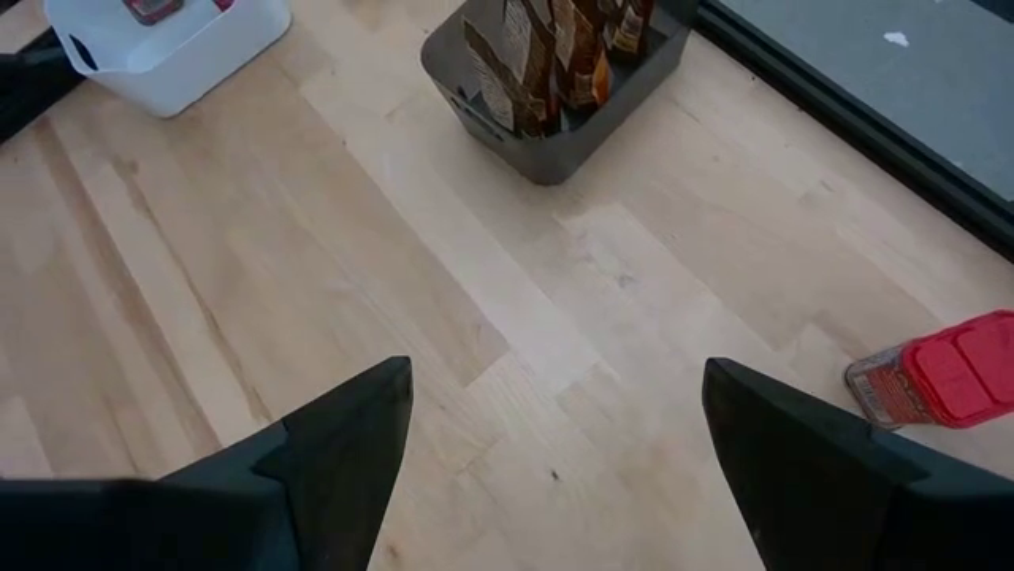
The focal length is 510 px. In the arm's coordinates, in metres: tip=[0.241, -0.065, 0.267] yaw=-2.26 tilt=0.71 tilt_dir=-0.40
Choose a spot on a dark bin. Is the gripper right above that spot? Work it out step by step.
Dark bin: at (547, 159)
Where the gripper would land: (615, 430)
Error right in the image ≈ -0.035 m
Error up in the image ≈ 0.190 m
Image right, in the arm's axes = (cos(yaw), sin(yaw)) = (cos(-2.26), sin(-2.26)) = (-0.636, -0.772)
Image up, in the arm's axes = (-sin(yaw), cos(yaw)) = (0.772, -0.636)
Move = error right * image right + error up * image up = -0.035 * (-0.636, -0.772) + 0.190 * (0.772, -0.636) = (0.169, -0.094) m
Goal = tip + move = (0.241, -0.065) + (0.169, -0.094) = (0.410, -0.159) m
Length of the move = sqrt(0.169^2 + (-0.094)^2) = 0.193 m
Lined up (within 0.02 m)? 0.193 >= 0.02, so no
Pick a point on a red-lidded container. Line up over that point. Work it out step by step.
Red-lidded container: at (935, 381)
Where the gripper would land: (615, 430)
Error right in the image ≈ 0.170 m
Error up in the image ≈ 0.019 m
Image right, in the arm's axes = (cos(yaw), sin(yaw)) = (cos(-2.26), sin(-2.26)) = (-0.636, -0.772)
Image up, in the arm's axes = (-sin(yaw), cos(yaw)) = (0.772, -0.636)
Move = error right * image right + error up * image up = 0.170 * (-0.636, -0.772) + 0.019 * (0.772, -0.636) = (-0.093, -0.143) m
Goal = tip + move = (0.241, -0.065) + (-0.093, -0.143) = (0.148, -0.208) m
Length of the move = sqrt((-0.093)^2 + (-0.143)^2) = 0.171 m
Lined up before moving (within 0.02 m)? 0.171 >= 0.02, so no
